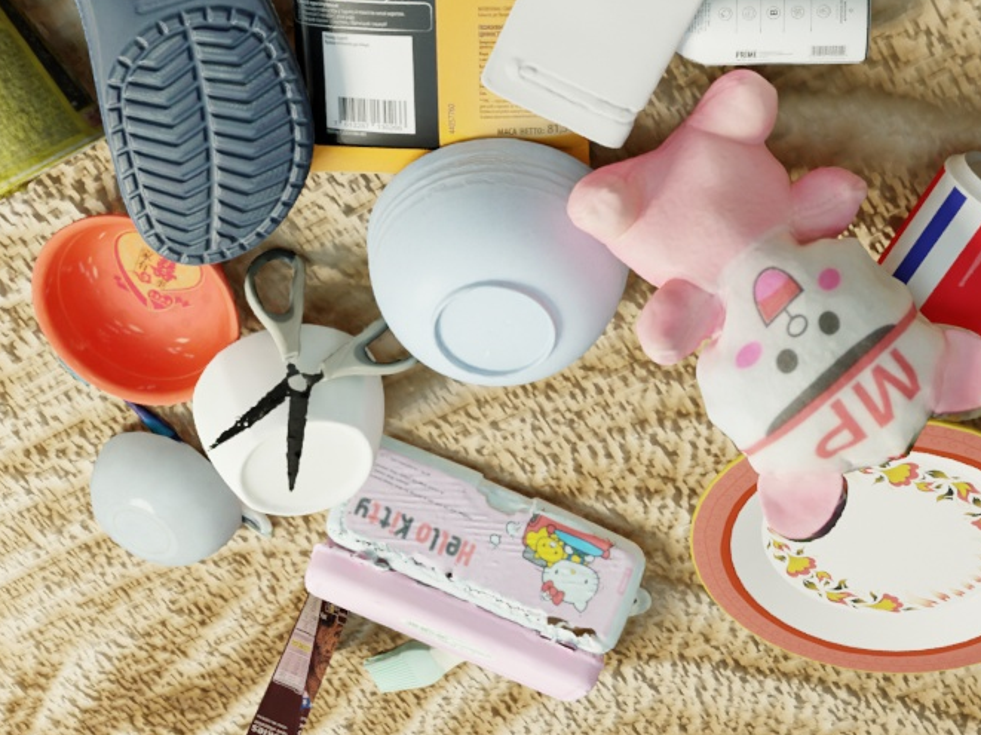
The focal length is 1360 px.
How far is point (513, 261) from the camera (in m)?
0.704
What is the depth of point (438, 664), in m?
0.926
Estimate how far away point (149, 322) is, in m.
0.801
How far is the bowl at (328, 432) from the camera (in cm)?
81.1
